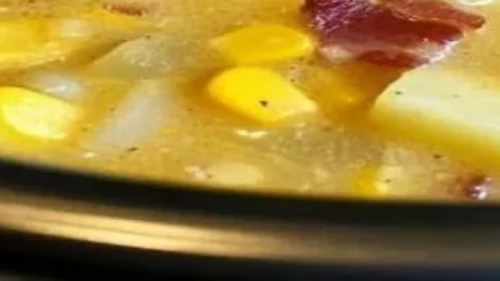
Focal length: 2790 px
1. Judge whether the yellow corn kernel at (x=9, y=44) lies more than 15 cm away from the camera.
yes
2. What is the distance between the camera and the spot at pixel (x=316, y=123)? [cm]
27.8 cm
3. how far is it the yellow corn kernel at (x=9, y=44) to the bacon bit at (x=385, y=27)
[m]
0.039 m
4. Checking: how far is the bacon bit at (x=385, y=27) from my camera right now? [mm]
292 mm
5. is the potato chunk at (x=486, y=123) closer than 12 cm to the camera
no
